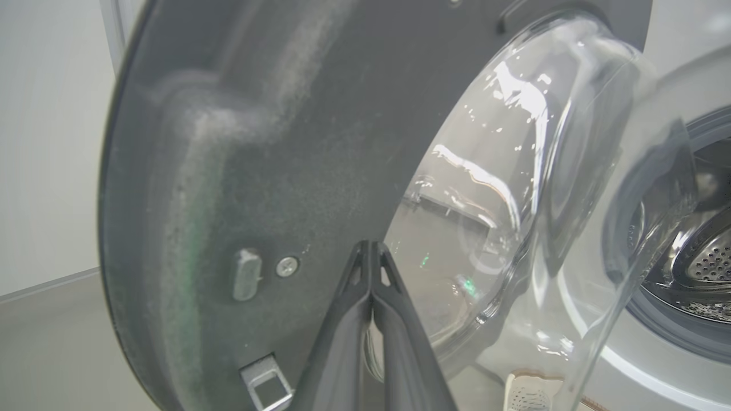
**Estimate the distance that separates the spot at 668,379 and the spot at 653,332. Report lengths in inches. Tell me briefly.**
Best guess: 3.2 inches.

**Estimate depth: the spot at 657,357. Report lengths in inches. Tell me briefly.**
About 15.1 inches from the camera.

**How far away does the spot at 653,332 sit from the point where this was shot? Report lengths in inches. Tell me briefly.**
About 15.0 inches from the camera.

